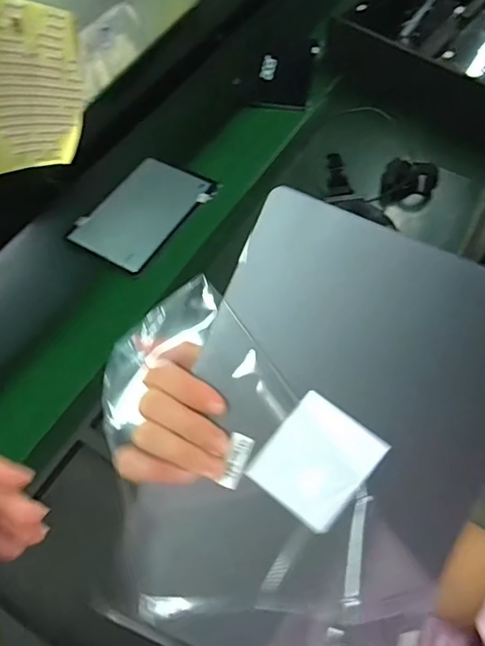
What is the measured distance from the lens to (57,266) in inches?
31.27

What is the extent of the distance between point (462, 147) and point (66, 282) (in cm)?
77.3

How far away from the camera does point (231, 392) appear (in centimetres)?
25.9

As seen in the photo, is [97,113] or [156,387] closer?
[156,387]

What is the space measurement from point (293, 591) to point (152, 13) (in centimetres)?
104.5

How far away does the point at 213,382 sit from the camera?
10.23 inches

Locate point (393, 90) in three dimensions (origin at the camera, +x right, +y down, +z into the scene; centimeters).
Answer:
(29.7, -45.7, 91.0)

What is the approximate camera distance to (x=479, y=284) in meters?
0.25

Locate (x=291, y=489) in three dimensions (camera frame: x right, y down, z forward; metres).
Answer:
(0.027, 0.091, 0.253)

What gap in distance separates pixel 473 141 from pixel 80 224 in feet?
2.47

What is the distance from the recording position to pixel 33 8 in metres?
0.35

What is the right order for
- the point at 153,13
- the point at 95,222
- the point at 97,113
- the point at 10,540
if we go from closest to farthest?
1. the point at 10,540
2. the point at 95,222
3. the point at 153,13
4. the point at 97,113

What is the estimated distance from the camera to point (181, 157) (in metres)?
0.97

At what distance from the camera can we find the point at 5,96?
1.190ft

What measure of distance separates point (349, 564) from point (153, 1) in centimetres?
104.8

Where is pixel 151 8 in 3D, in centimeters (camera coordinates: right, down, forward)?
(-18.1, -62.5, 92.1)

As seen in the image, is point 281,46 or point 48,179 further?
point 281,46

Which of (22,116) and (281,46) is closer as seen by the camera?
(22,116)

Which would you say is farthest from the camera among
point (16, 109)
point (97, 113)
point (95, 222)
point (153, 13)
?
point (97, 113)

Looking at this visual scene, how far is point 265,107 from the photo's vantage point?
1.02m

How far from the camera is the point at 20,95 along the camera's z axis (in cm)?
37.4

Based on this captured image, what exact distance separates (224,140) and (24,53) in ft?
2.16

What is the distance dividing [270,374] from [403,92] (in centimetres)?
85.3
